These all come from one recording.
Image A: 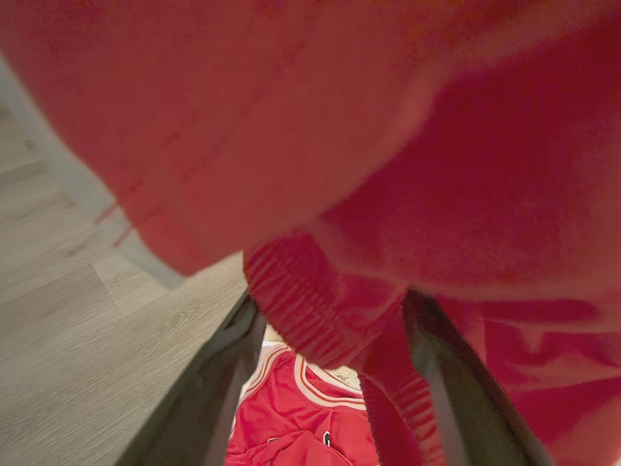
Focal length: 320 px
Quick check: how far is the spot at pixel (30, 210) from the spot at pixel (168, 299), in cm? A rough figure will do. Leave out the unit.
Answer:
50
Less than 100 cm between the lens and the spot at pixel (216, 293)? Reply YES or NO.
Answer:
YES
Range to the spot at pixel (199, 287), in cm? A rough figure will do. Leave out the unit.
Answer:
65
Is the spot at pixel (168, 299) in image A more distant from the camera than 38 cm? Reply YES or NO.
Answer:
YES
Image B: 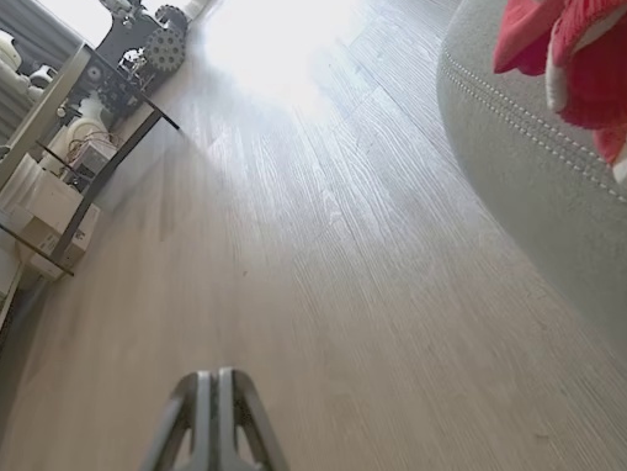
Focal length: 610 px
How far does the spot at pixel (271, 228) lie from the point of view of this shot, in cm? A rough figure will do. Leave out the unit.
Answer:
127
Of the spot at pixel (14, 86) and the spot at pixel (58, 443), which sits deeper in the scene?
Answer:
spot at pixel (14, 86)
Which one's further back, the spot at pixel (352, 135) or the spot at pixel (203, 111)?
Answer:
spot at pixel (203, 111)
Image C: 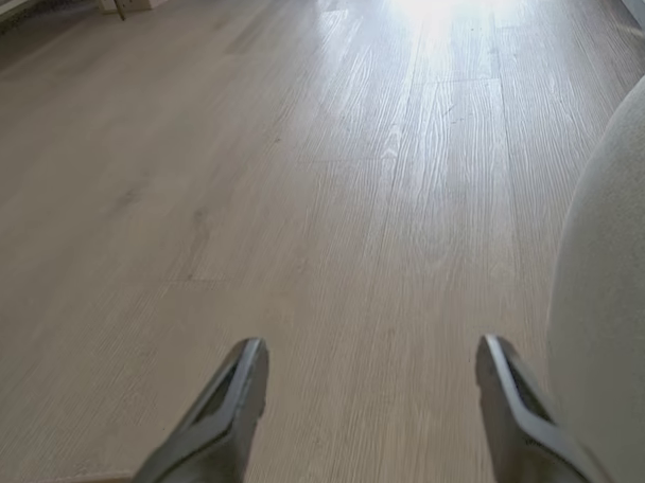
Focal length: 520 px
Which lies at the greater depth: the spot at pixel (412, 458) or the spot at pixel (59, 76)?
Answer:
spot at pixel (59, 76)
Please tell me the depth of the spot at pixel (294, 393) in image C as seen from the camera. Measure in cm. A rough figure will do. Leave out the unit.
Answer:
54
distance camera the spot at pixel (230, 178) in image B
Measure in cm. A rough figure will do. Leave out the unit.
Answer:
162
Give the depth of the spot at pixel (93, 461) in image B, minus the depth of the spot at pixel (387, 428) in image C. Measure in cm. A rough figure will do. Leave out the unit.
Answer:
75
